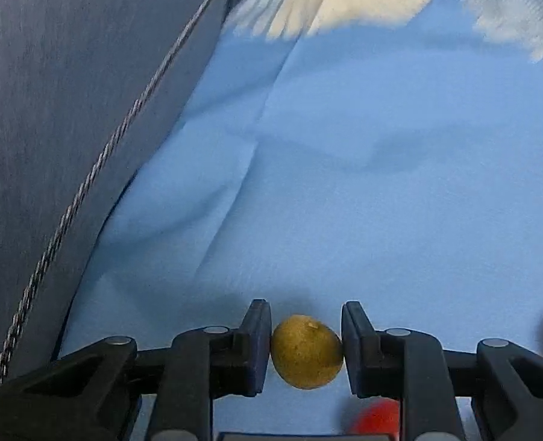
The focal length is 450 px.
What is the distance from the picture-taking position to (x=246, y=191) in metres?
0.241

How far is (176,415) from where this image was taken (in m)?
0.070

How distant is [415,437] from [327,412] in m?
0.135

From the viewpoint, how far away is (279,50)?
1.005 ft

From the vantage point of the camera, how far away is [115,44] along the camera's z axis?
0.631 ft

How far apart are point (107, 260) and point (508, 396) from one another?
7.66 inches

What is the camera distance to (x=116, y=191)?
9.25 inches

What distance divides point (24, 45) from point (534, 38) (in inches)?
14.81

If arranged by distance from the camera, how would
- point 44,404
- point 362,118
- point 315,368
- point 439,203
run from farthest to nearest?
point 362,118, point 439,203, point 315,368, point 44,404

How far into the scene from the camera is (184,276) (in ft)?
0.693

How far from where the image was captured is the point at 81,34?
0.167 m

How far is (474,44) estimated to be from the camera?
311 mm

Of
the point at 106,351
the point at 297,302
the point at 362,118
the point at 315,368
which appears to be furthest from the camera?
the point at 362,118

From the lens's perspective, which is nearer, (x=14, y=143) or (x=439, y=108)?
(x=14, y=143)

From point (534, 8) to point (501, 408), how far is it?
403mm

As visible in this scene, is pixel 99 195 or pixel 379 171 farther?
pixel 379 171

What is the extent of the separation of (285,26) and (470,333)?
0.255 meters

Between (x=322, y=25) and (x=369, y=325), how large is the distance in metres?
0.266

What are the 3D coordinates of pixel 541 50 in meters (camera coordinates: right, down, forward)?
(0.225, -0.142, 0.308)

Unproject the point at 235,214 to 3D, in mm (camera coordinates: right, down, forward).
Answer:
(-19, -3, 233)

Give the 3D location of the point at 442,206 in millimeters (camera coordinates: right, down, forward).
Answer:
(95, -7, 237)

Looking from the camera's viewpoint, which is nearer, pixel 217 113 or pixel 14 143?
pixel 14 143

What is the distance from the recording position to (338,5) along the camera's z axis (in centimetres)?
33.4
